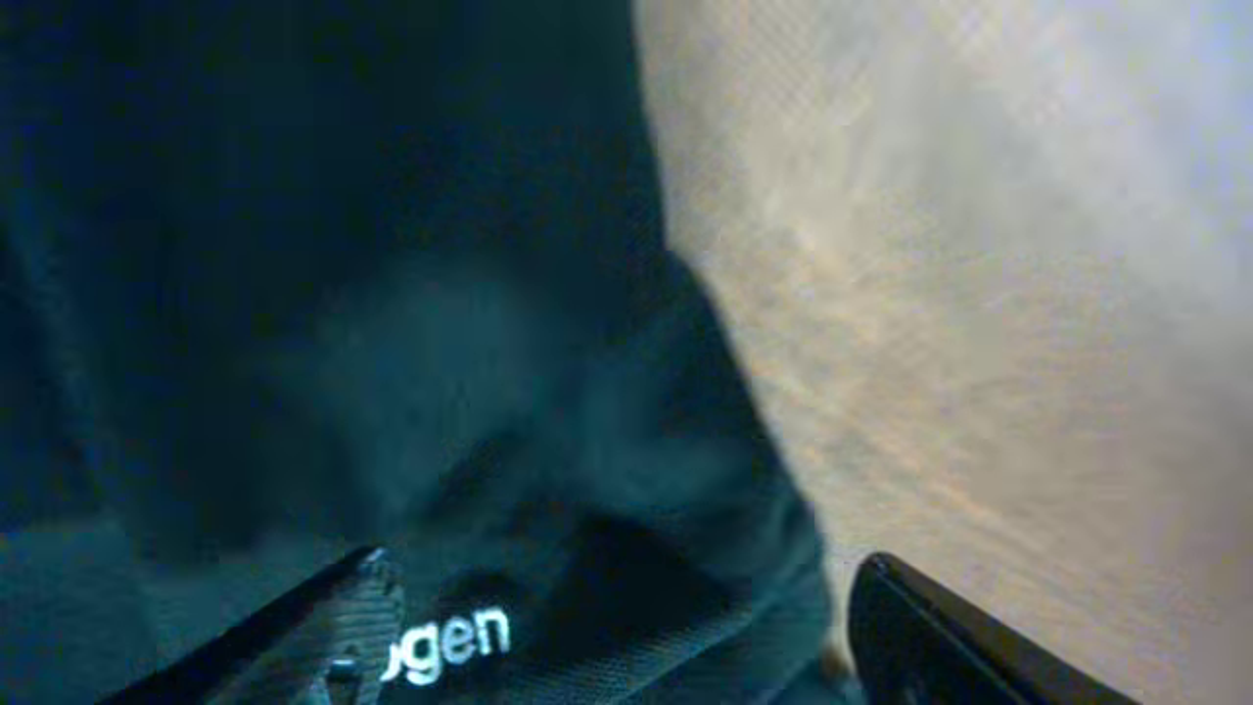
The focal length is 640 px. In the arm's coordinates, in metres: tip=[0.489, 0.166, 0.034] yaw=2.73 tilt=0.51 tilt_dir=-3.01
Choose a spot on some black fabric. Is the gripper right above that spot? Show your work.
Black fabric: pixel (359, 324)
Where the gripper would land: (539, 492)
Gap right in the picture ≈ -0.032 m
Gap up in the picture ≈ 0.036 m
Picture right, in the arm's axes = (cos(yaw), sin(yaw)) = (cos(2.73), sin(2.73)) = (-0.916, 0.400)
Picture up, in the arm's axes = (-sin(yaw), cos(yaw)) = (-0.400, -0.916)
Move = gap right × picture right + gap up × picture up = -0.032 × (-0.916, 0.400) + 0.036 × (-0.400, -0.916) = (0.015, -0.046) m
New position = tip + move = (0.489, 0.166) + (0.015, -0.046) = (0.504, 0.120) m
Distance to move = √(0.015² + (-0.046)²) = 0.048 m
Lined up (within 0.02 m)? 0.048 ≥ 0.02, so no
